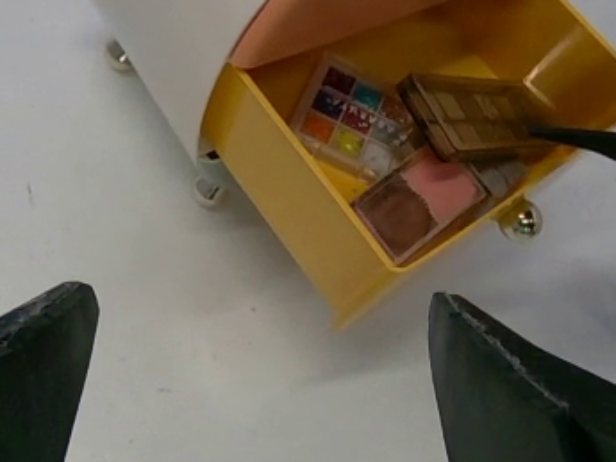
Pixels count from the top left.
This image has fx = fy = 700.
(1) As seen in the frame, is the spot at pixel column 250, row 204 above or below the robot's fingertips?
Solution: above
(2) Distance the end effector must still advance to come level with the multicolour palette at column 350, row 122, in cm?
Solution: 22.4 cm
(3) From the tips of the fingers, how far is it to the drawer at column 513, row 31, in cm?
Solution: 35.9 cm
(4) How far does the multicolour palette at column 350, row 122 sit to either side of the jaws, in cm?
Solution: right: 4.2 cm
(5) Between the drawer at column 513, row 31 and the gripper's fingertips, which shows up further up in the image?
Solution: the drawer at column 513, row 31
